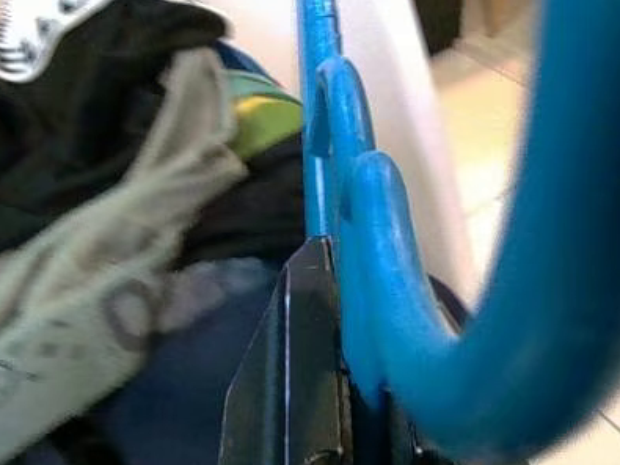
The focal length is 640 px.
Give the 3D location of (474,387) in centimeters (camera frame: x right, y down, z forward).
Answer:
(1.4, 1.3, 5.4)

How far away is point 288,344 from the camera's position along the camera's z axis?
74mm

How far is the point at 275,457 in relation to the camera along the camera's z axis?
0.212 feet

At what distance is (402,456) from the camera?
0.07 metres

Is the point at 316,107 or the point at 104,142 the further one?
the point at 104,142

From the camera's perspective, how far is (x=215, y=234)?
0.20m

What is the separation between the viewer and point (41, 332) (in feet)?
0.56

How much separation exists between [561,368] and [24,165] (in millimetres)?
215

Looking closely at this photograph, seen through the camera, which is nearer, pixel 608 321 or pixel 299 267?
pixel 608 321

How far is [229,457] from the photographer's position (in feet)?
0.22

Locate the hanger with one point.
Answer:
[330,120]

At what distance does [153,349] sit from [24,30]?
0.17 m

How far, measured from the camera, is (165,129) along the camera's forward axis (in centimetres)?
21.5

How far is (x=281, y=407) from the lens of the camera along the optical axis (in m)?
0.07

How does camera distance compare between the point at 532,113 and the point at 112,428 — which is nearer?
the point at 532,113

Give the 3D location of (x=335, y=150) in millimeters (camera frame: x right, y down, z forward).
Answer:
(4, -14, 104)

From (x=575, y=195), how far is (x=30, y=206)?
201mm

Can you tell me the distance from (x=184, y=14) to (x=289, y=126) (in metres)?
0.07
